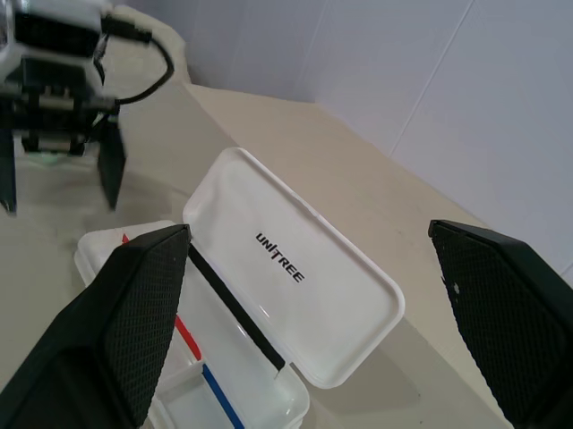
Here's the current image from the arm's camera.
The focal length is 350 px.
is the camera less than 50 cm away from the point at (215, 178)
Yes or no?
yes
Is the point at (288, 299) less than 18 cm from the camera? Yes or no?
no
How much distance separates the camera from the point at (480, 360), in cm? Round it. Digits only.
8
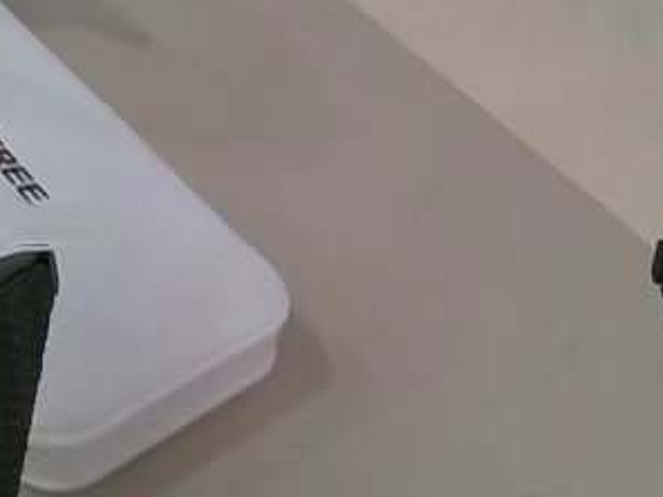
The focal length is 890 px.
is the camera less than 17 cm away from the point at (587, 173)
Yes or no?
no
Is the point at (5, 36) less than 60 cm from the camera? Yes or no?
yes
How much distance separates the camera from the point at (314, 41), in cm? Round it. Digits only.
39
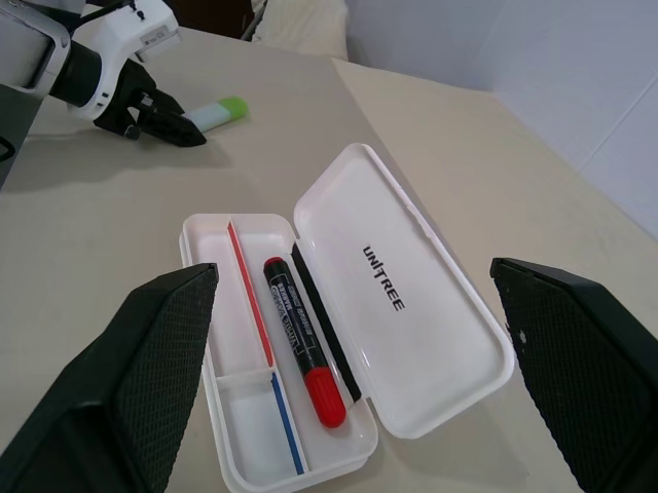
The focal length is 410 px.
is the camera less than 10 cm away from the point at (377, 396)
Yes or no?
no
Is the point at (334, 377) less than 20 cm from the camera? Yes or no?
no
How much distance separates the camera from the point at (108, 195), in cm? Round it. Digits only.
34
